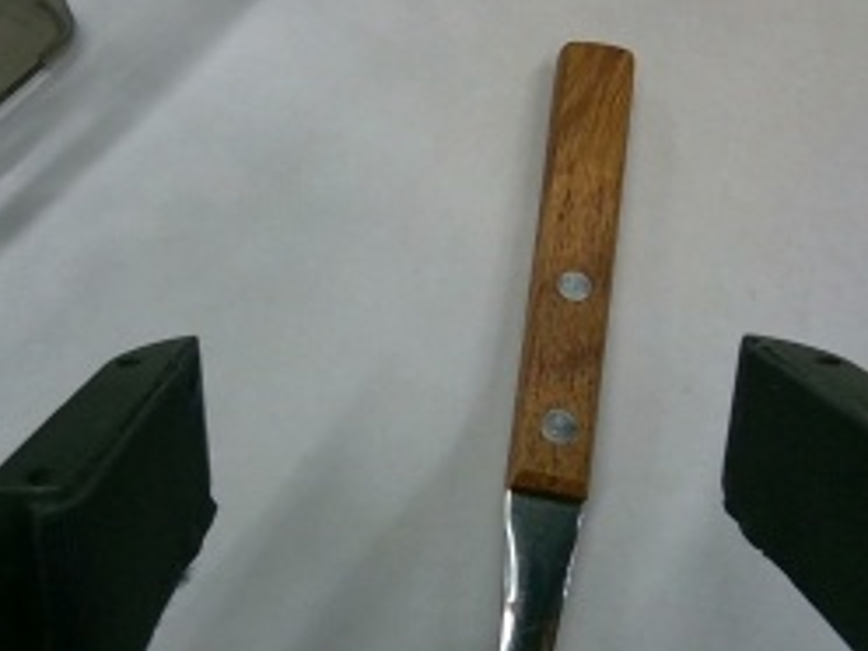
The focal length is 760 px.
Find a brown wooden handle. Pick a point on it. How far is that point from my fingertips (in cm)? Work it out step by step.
Where the fingertips would meet: at (470, 380), depth ≈ 11.4 cm
Brown wooden handle: at (551, 435), depth ≈ 12.4 cm
Ahead = object depth - fingertip depth = 12.4 - 11.4 = 1.0 cm
Right of the fingertips ≈ 1.4 cm
Down from the fingertips ≈ 1.0 cm
Distance = √(ahead² + right² + down²) = √(1.0² + 1.4² + 1.0²) = 2.0 cm
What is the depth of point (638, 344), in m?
0.144
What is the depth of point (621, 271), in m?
0.150
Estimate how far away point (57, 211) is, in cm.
15.1
